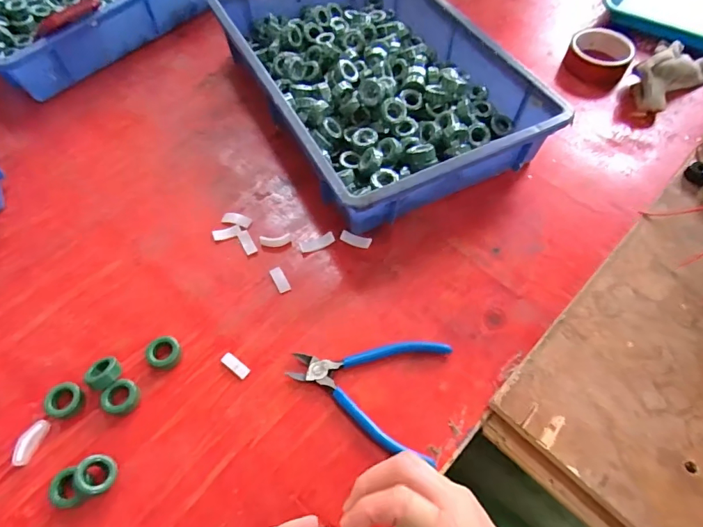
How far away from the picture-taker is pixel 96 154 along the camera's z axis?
1.823ft

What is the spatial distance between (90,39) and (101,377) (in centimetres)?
48.0

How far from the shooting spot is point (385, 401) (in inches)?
16.03

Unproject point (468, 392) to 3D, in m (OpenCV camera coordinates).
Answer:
(0.108, 0.120, 0.418)

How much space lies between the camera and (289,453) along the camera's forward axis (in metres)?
0.39

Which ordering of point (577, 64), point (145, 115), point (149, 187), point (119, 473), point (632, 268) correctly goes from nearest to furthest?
1. point (119, 473)
2. point (632, 268)
3. point (149, 187)
4. point (145, 115)
5. point (577, 64)

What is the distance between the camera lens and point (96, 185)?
20.92 inches

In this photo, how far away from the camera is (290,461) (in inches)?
15.20

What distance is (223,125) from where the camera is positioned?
0.58 meters

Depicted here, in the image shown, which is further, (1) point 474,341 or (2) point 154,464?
(1) point 474,341

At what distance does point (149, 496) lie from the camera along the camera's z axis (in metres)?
0.36

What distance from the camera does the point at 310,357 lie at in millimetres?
427

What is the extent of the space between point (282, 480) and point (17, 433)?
237mm

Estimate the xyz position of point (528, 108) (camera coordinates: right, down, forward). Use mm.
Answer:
(213, -187, 543)

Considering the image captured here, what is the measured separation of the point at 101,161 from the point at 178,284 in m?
0.21

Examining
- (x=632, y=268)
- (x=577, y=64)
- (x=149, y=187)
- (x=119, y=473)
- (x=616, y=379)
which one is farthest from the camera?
(x=577, y=64)

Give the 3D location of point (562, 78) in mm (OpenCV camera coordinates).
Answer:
(308, -272, 661)

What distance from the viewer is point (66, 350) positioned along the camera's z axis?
16.82 inches

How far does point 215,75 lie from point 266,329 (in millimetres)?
404

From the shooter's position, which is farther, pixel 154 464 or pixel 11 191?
pixel 11 191

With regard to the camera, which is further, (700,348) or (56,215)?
(56,215)

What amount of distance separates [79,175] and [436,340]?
45.9 centimetres

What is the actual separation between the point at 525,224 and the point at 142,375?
42.7cm
